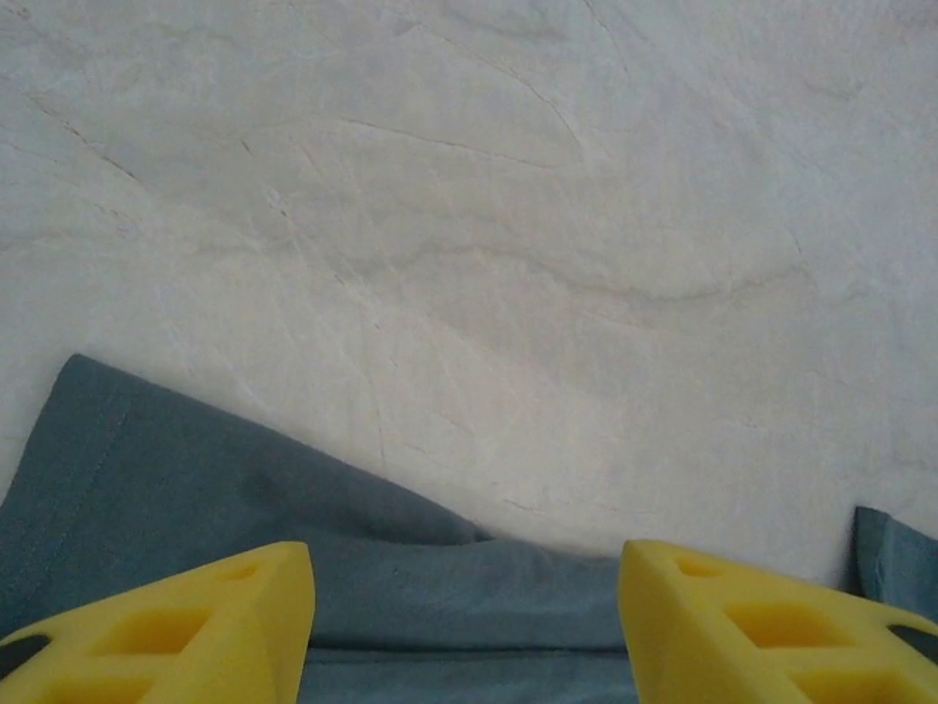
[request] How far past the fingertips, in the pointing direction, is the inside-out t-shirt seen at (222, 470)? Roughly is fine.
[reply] 4 in.
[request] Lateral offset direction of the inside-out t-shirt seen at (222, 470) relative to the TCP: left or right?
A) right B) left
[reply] B
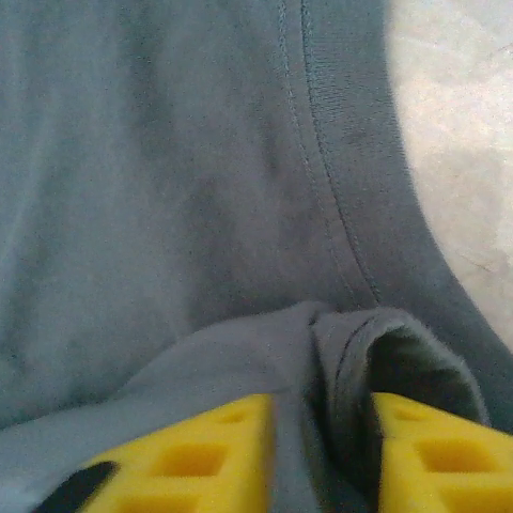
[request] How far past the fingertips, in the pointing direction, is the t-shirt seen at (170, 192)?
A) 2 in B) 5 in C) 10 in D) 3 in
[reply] D
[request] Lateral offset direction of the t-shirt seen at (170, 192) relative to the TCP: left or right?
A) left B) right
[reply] A
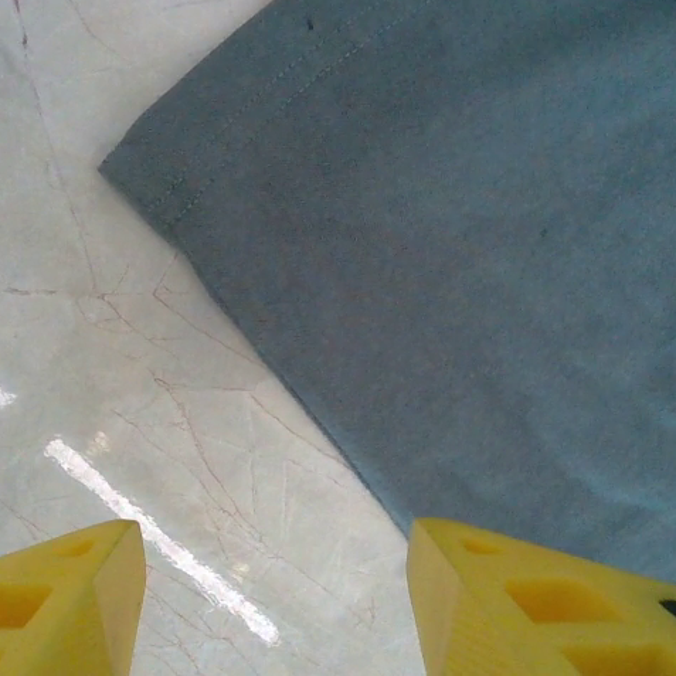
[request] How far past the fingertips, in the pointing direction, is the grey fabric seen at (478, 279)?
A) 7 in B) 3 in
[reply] B
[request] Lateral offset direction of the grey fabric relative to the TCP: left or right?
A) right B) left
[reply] A
